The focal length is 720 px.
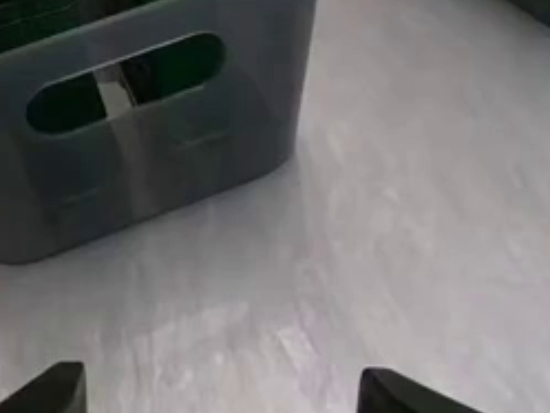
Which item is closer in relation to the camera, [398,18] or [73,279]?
[73,279]

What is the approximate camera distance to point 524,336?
21.2 centimetres

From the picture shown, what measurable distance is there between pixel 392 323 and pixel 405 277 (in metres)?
0.018

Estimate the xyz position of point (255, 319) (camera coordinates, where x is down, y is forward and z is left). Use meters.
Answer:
(0.034, 0.217, 0.007)

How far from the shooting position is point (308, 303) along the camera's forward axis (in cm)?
22.0

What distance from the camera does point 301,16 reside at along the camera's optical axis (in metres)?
0.214

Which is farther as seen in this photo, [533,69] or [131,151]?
[533,69]

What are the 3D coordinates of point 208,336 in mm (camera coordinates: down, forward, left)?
(39, 212, 20)

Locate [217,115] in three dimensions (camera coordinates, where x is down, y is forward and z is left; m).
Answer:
(-0.028, 0.224, 0.019)

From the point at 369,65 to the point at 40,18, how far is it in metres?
0.143

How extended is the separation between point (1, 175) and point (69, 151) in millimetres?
21

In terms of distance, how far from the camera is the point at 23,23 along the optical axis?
0.653ft

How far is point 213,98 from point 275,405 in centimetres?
9.2

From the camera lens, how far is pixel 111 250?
236 millimetres

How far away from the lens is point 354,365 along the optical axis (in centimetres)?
20.6

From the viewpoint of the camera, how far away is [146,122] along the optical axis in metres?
0.211

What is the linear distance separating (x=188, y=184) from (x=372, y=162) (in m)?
0.067

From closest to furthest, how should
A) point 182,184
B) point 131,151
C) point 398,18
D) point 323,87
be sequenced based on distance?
point 131,151 < point 182,184 < point 323,87 < point 398,18

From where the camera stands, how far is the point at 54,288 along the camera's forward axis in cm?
22.5

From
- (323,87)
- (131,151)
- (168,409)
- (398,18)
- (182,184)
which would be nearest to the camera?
(168,409)

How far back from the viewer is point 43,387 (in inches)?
3.52

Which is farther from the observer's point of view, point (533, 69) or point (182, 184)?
point (533, 69)
